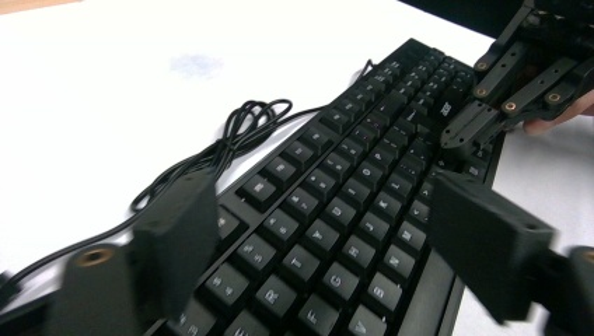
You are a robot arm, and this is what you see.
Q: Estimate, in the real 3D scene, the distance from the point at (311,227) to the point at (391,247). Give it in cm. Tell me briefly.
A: Measured in 3D, the distance from the point at (311,227) to the point at (391,247) is 4.3 centimeters.
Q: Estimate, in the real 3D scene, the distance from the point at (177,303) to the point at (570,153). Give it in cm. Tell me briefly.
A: Measured in 3D, the distance from the point at (177,303) to the point at (570,153) is 35.3 centimeters.
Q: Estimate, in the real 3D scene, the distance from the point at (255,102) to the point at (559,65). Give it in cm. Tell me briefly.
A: Measured in 3D, the distance from the point at (255,102) to the point at (559,65) is 20.1 centimeters.
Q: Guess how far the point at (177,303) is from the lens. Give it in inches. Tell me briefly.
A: The camera is separated from the point at (177,303) by 2.8 inches.
